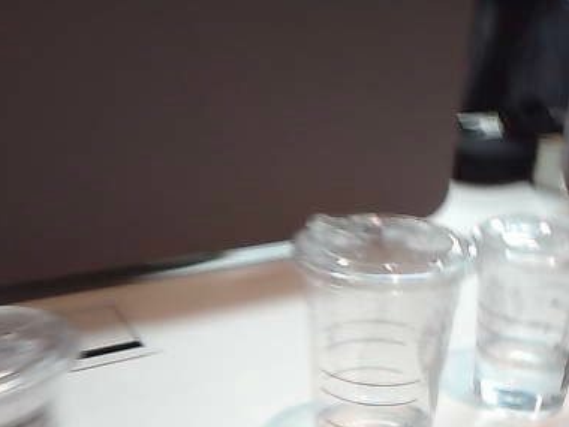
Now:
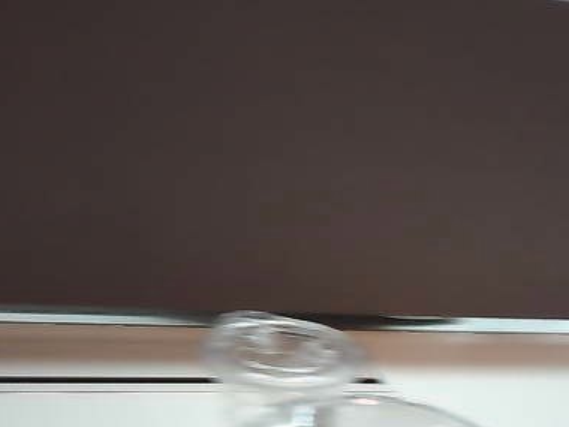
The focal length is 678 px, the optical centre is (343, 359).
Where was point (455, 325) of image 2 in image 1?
[225, 260]
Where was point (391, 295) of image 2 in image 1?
[144, 241]
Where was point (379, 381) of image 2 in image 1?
[140, 343]
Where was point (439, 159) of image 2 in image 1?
[158, 78]
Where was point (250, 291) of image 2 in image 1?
out of view
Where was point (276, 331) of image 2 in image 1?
out of view
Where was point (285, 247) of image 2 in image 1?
out of view
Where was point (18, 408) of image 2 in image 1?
out of view
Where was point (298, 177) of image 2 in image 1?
out of view
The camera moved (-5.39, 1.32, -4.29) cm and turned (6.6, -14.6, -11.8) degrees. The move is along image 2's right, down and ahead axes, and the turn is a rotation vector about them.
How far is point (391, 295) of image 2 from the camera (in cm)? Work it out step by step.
Match in image 1: (144, 241)
Lens distortion: small
With the camera's turn undone = (144, 241) rotated by (-6.6, 14.6, 11.8) degrees = (342, 304)
Shift in x = 342 - 391 = -49 px
Pixels from centre = 342 - 343 = -1 px
Depth = (focal length · move right - pixels from centre · move ahead) / shift = (678 · (-5.39) - (-1) · (-4.29)) / (-49) = (-3654.42 - 4.29) / (-49) = -3658.71 / (-49) = 74.7 cm
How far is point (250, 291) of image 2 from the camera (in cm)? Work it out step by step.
Match in image 1: out of view, so can't triangulate
Estimated depth ≈ 71.4 cm
